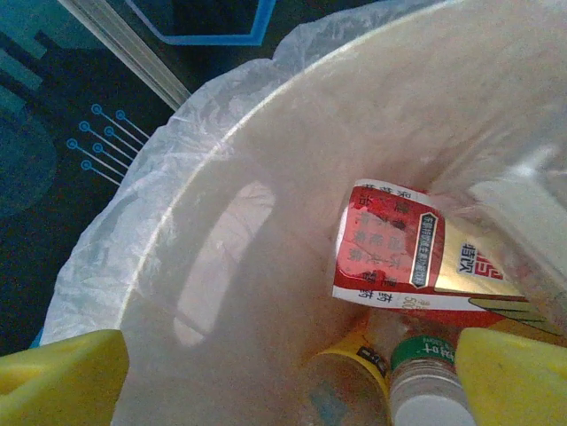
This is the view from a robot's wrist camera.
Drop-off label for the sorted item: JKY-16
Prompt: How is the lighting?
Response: The lighting is dim and uneven, with a brighter patch on the inner wall of the bin.

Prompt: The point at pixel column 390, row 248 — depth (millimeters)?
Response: about 163 millimetres

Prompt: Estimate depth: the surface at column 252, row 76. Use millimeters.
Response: about 143 millimetres

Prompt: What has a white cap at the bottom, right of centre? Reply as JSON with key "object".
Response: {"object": "bottle with a green label"}

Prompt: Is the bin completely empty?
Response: No, there is rubbish in it.

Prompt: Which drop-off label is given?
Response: The drop-off label given is JKY-16.

